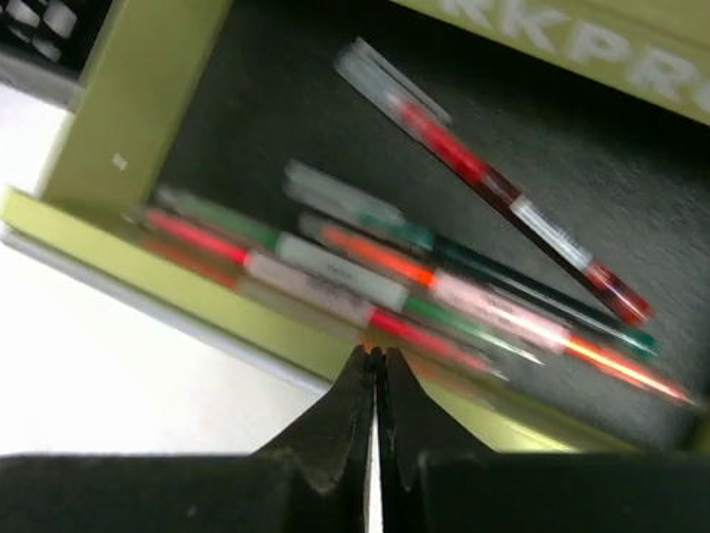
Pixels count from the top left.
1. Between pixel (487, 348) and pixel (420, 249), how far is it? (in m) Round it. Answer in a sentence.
In the real scene, pixel (420, 249) and pixel (487, 348) are separated by 0.04 m, point to point.
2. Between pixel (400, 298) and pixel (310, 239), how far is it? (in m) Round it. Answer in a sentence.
In the real scene, pixel (310, 239) and pixel (400, 298) are separated by 0.04 m, point to point.
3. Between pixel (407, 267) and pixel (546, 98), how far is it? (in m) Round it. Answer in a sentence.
In the real scene, pixel (546, 98) and pixel (407, 267) are separated by 0.08 m, point to point.
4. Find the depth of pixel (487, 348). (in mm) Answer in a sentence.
The distance between the lens and pixel (487, 348) is 192 mm.
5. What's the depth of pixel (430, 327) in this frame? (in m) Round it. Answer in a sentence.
The estimated depth of pixel (430, 327) from the camera is 0.20 m.
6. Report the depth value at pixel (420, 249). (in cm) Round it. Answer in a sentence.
Pixel (420, 249) is at a depth of 20 cm.
